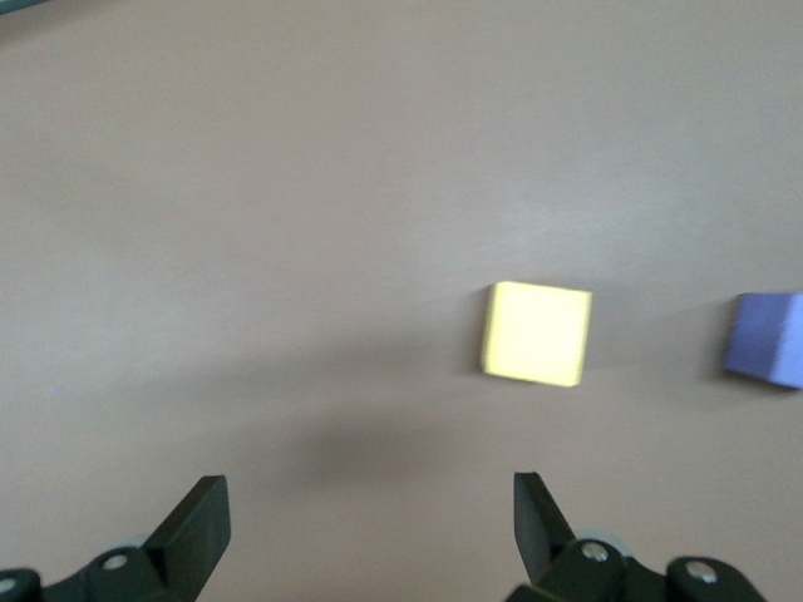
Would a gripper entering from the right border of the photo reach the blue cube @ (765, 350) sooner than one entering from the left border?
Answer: yes
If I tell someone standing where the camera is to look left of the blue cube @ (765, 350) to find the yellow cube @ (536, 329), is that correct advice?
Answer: yes
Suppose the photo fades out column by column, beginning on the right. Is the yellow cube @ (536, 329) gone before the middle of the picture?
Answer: yes
